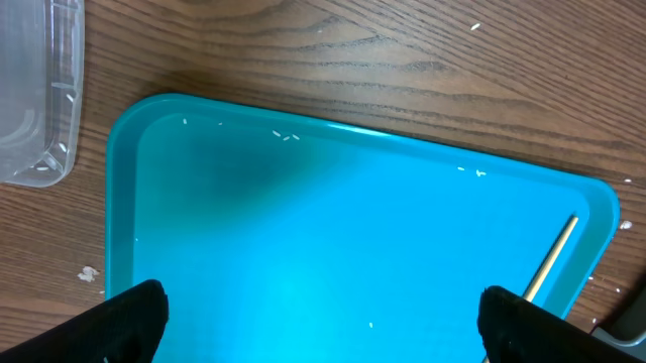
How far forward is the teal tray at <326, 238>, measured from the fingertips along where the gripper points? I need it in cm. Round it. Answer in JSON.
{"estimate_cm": 15}
